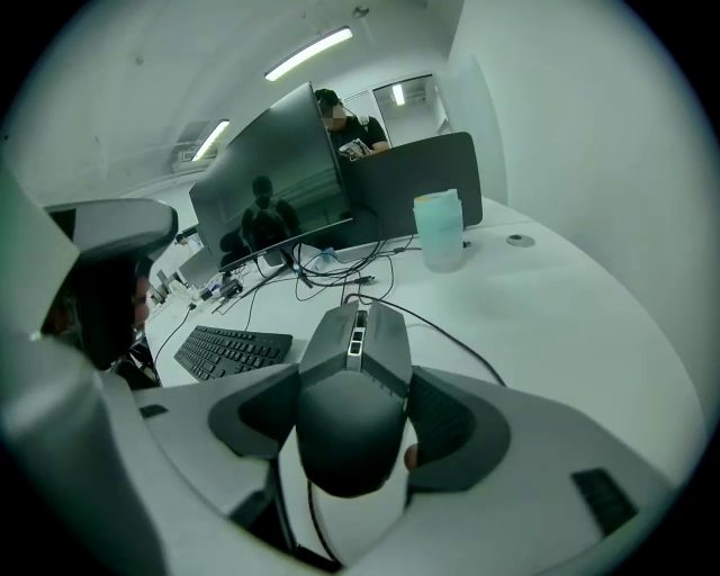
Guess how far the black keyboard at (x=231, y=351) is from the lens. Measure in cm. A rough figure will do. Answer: I'd estimate 25 centimetres.
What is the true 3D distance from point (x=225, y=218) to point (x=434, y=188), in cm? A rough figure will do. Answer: Straight line: 63 centimetres.
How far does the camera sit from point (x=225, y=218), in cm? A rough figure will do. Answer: Depth: 45 centimetres.
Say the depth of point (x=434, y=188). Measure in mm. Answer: 371 millimetres, roughly.
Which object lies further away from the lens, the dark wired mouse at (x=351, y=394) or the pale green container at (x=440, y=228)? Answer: The more distant is the pale green container.
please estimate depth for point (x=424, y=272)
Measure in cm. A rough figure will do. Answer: Maybe 32 centimetres.
